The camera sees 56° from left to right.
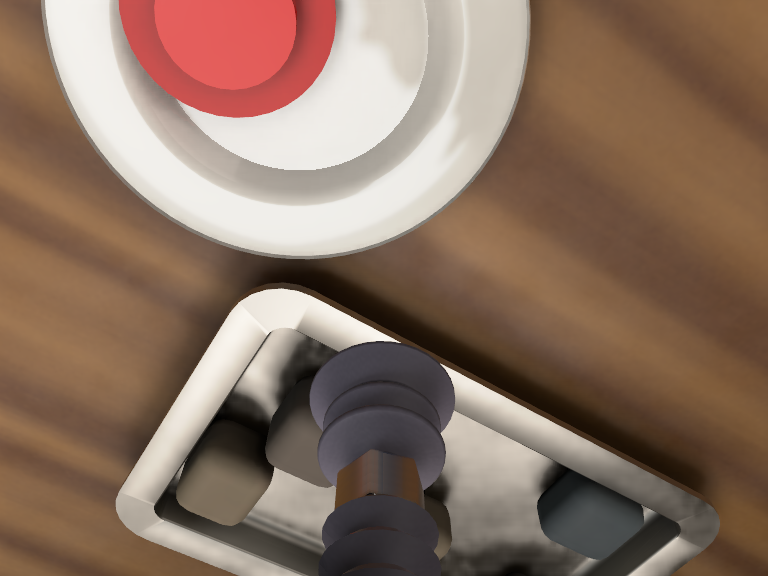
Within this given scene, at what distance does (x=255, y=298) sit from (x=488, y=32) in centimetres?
11.4

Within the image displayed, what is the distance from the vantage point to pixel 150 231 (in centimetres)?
25.5

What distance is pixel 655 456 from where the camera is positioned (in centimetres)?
30.9

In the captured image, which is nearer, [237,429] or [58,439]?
[237,429]

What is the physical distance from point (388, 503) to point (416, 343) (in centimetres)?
18.5

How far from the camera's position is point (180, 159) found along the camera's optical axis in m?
0.228

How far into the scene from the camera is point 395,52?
8.54 inches

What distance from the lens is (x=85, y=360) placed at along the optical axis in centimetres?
28.4

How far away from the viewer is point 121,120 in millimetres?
221

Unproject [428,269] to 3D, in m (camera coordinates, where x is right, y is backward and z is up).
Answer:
(0.016, -0.262, 0.007)

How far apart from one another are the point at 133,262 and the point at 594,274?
16.8 centimetres

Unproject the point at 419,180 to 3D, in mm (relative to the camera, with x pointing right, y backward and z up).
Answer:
(11, -230, 34)

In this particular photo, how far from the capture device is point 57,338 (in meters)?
0.279

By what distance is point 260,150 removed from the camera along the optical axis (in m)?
0.233

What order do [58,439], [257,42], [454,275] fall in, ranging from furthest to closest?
[58,439] → [454,275] → [257,42]

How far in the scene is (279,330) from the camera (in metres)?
0.273

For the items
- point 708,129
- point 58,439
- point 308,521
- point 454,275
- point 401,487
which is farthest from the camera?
point 308,521

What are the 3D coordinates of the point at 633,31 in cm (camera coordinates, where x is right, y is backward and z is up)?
(7.6, -21.8, 7.8)

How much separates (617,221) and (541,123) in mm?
46

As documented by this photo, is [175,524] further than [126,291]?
Yes

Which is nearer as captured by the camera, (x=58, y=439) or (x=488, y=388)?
(x=488, y=388)

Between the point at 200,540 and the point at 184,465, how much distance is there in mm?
40

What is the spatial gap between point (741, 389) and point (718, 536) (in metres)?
0.088
